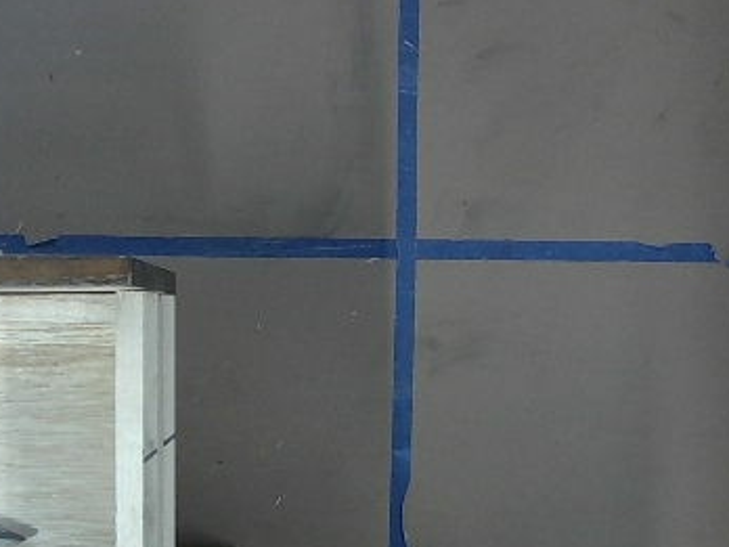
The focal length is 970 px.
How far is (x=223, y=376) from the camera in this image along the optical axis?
0.49 meters

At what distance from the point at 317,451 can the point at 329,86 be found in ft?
0.60

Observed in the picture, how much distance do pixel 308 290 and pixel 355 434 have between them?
7.7 cm

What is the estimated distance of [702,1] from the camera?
0.49 meters

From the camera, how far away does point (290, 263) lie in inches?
19.11

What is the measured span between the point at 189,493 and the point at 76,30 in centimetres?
23.6

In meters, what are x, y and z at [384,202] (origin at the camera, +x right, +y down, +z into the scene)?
(0.010, -0.035, 0.486)

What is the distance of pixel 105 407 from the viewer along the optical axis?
365 mm

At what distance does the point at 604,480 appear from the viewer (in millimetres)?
491

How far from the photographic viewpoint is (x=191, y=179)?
48.4 cm

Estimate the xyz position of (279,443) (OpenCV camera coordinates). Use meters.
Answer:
(-0.043, 0.086, 0.487)

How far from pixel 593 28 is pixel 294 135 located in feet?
0.51

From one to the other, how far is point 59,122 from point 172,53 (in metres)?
0.07

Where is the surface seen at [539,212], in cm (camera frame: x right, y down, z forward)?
(8.7, -3.0, 48.8)

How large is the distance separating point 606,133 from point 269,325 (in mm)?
192

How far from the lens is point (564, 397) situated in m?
0.49

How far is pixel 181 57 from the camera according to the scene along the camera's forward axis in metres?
0.48

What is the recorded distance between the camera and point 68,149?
482 millimetres
